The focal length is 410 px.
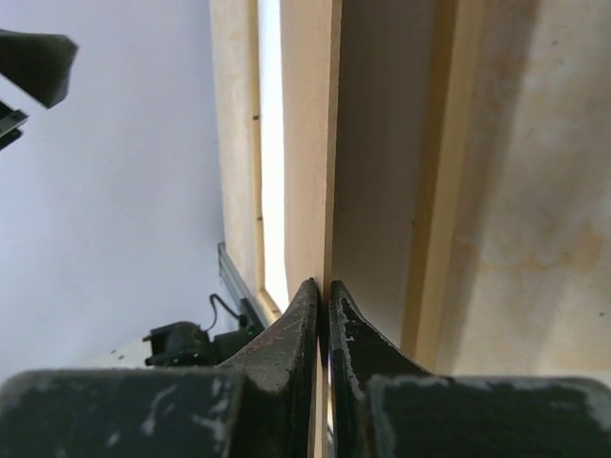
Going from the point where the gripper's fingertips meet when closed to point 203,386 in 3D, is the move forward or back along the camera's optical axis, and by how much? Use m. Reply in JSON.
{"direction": "back", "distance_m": 0.115}

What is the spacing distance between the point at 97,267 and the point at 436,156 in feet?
2.504

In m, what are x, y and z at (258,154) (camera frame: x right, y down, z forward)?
(-0.059, -0.095, 0.532)

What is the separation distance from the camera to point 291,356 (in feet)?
0.270

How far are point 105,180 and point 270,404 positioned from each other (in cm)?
80.5

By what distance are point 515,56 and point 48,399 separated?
184mm

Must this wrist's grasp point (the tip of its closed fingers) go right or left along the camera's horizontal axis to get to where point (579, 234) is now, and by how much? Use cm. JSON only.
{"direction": "right", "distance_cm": 9.4}

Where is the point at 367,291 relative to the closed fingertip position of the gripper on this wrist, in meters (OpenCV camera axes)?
(0.031, 0.018, 0.110)

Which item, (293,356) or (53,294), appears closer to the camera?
(293,356)

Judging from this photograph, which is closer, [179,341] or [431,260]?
[431,260]

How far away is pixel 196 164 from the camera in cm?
80.8

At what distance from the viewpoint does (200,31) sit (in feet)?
2.396

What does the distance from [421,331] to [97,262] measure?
2.386ft

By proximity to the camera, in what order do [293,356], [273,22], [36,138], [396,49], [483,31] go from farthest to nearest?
1. [36,138]
2. [273,22]
3. [396,49]
4. [483,31]
5. [293,356]

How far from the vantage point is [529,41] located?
15.3 centimetres

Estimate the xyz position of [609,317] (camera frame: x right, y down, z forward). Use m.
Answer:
(0.108, 0.031, 0.137)

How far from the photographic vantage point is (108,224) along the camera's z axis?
2.584ft

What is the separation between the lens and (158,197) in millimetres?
804

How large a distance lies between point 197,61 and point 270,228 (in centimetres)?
40.6

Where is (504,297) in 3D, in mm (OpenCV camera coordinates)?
(91, 31, 182)

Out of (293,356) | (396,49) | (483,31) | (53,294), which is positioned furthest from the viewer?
(53,294)

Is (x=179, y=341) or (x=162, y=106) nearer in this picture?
(x=179, y=341)

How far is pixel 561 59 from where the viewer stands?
14.2cm

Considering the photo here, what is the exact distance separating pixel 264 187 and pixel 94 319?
538mm

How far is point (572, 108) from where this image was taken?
141mm

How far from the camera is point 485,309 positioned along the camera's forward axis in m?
0.194

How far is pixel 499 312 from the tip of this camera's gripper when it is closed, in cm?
9.3
